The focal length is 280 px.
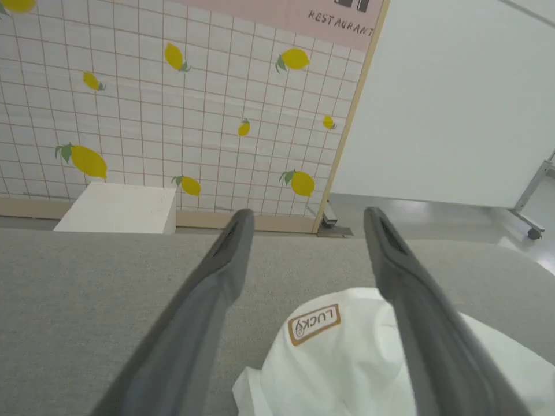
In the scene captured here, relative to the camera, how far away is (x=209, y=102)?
726 millimetres

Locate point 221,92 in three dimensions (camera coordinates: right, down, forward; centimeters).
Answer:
(-14.3, -29.5, 71.5)

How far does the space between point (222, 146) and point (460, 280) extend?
646 mm

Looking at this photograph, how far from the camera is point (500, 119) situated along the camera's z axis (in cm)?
108.0

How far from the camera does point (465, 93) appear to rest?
998mm

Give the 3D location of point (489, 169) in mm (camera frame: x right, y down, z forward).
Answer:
(982, -178, 1220)

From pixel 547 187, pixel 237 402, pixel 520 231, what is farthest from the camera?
pixel 547 187

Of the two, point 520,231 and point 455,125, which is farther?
point 520,231

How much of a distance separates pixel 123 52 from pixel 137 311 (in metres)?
0.621

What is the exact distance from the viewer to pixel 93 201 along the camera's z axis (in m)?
0.744

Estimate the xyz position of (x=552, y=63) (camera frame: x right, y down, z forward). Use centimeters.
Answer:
(108.1, -56.9, 97.4)

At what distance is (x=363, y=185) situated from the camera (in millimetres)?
1161

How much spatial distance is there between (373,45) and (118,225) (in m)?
0.772

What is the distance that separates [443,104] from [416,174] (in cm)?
29.9

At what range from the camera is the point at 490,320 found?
1.094 ft

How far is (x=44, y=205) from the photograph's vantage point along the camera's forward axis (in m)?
0.825

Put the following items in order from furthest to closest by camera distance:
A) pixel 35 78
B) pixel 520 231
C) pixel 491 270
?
pixel 520 231, pixel 35 78, pixel 491 270

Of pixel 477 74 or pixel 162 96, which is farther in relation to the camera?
pixel 477 74

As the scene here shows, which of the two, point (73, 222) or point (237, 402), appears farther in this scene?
point (73, 222)

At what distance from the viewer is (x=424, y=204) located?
1.433 m

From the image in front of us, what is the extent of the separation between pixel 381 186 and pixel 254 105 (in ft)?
2.263

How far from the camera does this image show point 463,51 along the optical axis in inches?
35.69

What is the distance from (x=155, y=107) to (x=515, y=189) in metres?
1.627
